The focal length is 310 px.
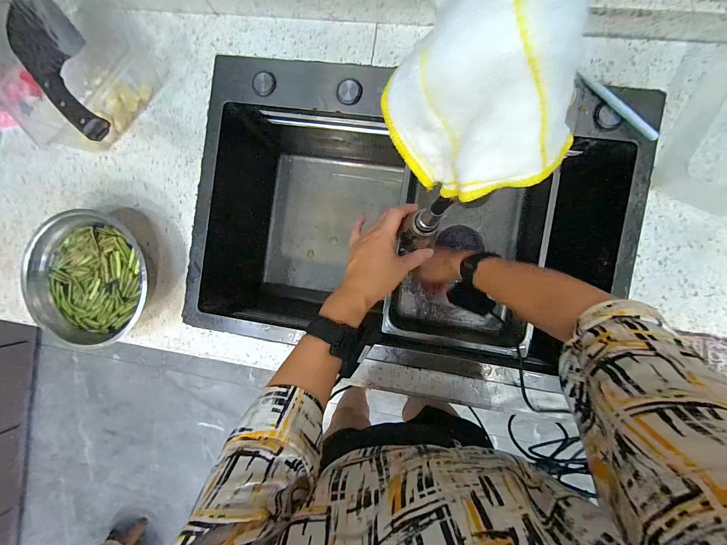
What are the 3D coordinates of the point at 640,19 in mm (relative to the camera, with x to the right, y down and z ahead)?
(363, -333, 409)

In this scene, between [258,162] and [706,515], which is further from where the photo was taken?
[258,162]

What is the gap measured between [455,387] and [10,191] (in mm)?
890

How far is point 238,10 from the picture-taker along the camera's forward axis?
508mm

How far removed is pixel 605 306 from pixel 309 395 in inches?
11.58

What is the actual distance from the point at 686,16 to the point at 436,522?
64.1cm

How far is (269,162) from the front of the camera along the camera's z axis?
672mm

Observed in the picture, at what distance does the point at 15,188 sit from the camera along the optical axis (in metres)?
0.589

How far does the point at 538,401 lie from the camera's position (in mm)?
474

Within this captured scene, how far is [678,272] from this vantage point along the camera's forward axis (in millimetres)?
450

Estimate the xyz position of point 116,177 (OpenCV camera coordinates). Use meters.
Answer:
(-0.440, -0.170, 0.556)

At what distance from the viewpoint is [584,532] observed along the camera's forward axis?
0.184m

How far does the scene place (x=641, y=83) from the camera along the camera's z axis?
441 mm

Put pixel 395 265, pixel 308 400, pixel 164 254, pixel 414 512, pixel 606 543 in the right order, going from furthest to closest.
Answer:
pixel 164 254 > pixel 395 265 > pixel 308 400 > pixel 414 512 > pixel 606 543

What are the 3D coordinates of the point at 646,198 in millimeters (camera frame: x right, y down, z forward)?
(407, -106, 448)

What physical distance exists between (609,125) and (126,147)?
0.777 metres

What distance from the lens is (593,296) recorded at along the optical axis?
0.330 m

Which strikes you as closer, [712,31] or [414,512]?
[414,512]

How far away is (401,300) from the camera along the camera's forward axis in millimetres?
611

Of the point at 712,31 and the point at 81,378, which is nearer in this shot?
the point at 712,31

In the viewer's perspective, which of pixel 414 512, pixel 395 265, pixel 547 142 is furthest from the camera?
pixel 395 265

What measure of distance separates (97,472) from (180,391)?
473 millimetres

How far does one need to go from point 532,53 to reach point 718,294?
56.6 centimetres
